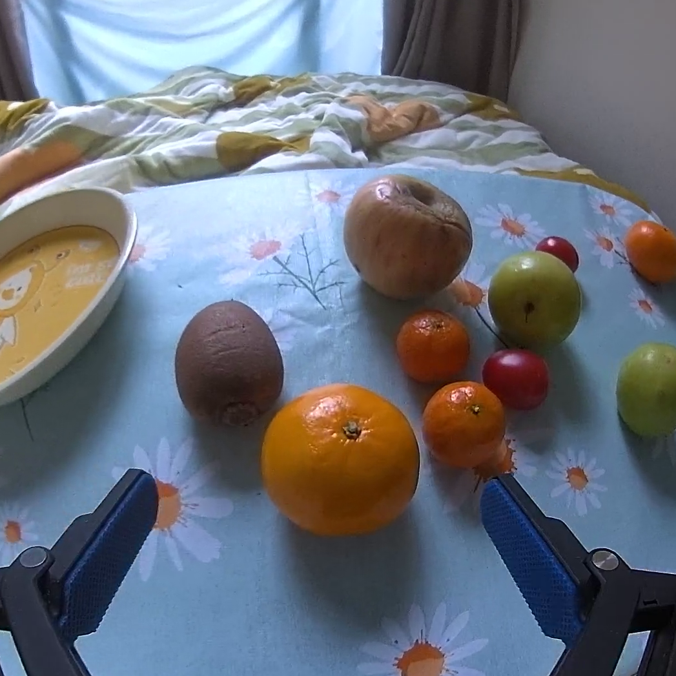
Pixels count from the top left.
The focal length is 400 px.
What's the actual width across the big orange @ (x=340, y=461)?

Just about 5.5 centimeters.

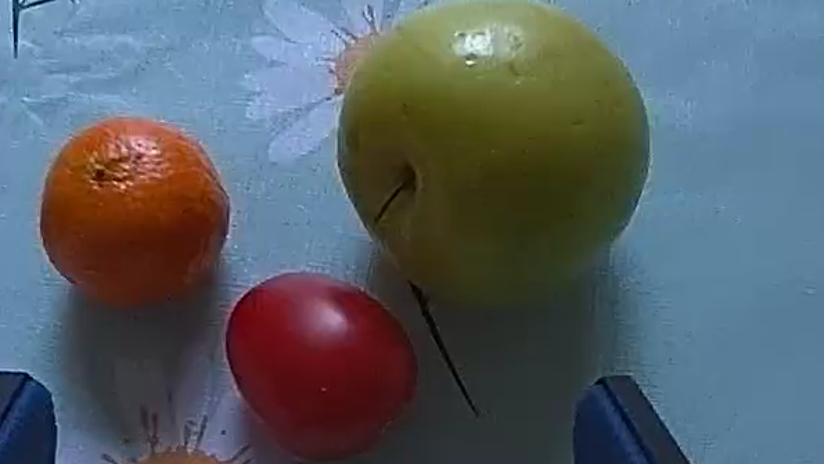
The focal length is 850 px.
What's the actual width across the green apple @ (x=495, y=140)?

Just about 5.1 centimeters.

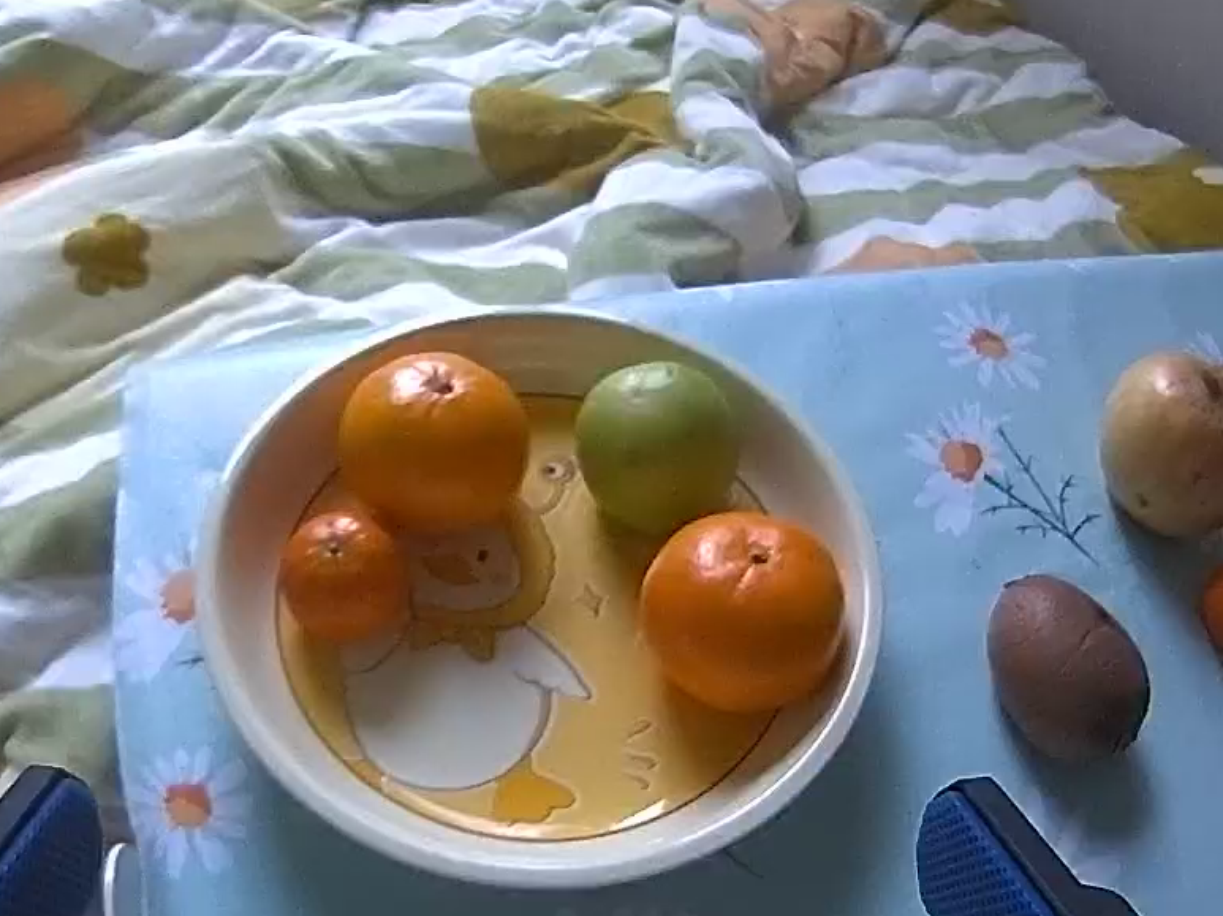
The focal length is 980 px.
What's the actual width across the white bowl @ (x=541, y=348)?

Just about 19.3 centimeters.

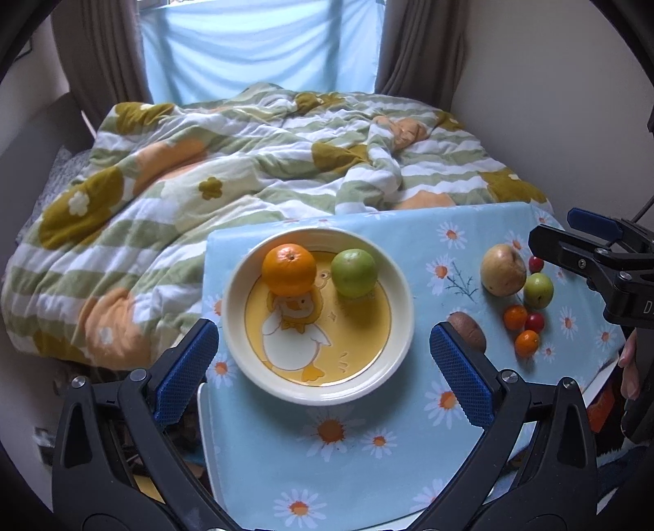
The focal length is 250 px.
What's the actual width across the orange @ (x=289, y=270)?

Just about 5.6 centimeters.

